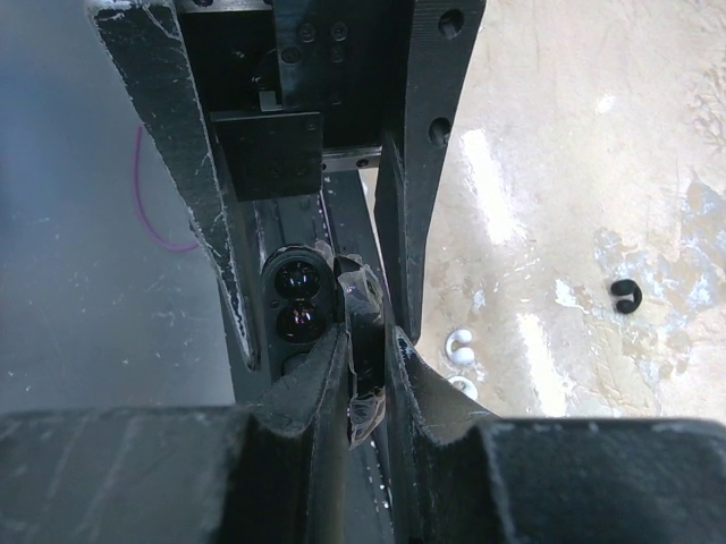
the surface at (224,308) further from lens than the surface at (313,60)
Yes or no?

Yes

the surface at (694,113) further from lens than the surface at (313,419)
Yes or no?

Yes

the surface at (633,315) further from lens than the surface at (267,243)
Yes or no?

No

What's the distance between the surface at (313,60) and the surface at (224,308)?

~11.7 in

